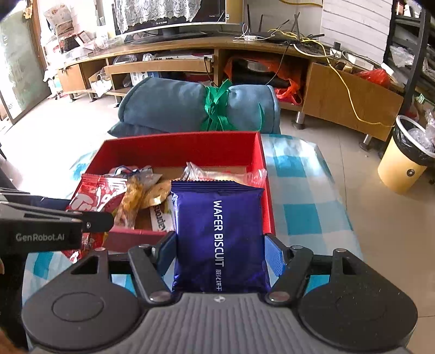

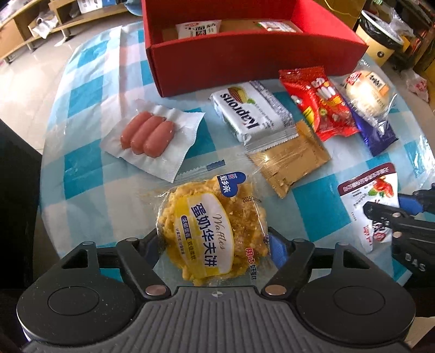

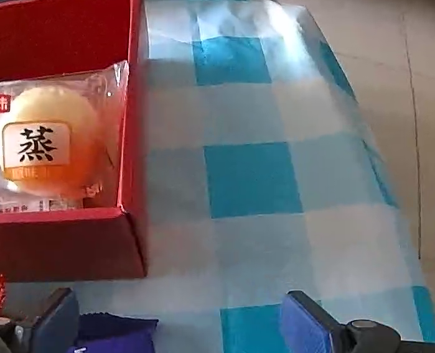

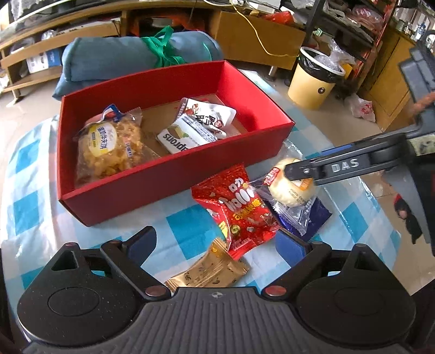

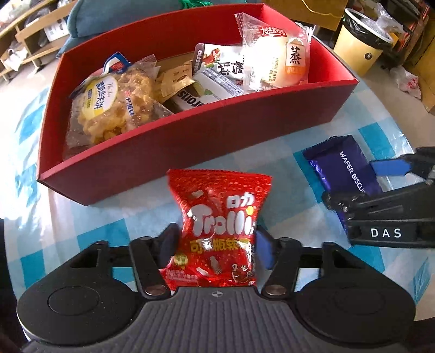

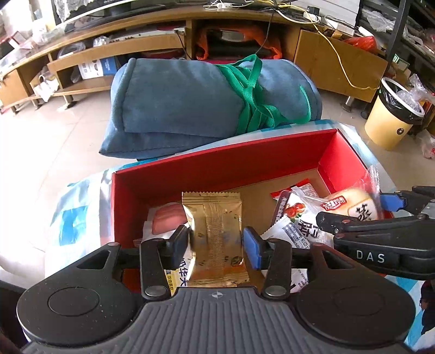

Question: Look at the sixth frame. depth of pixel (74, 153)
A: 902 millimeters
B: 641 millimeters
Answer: B: 641 millimeters

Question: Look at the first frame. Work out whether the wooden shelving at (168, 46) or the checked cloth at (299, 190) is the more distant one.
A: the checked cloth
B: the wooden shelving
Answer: B: the wooden shelving

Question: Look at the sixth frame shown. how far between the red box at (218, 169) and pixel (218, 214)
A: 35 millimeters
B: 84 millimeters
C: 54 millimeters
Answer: B: 84 millimeters

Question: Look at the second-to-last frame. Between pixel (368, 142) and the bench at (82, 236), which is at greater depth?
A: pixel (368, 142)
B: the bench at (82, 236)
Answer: A: pixel (368, 142)

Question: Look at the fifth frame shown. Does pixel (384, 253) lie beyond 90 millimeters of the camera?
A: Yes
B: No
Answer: A: Yes

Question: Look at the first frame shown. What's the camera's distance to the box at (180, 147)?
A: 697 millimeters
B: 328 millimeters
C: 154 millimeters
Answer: B: 328 millimeters

